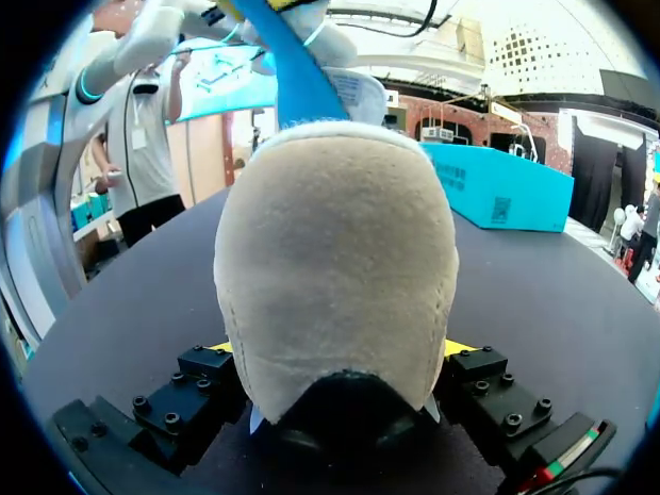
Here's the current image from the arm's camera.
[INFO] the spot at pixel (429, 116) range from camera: 518.6 cm
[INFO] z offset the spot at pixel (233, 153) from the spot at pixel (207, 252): 405.5 cm
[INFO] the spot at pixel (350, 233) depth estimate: 5.3 cm
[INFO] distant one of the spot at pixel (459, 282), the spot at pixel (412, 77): The spot at pixel (412, 77)
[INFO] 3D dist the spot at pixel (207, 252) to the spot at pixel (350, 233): 27.8 cm
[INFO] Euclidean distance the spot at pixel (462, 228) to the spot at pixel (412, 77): 688.5 cm
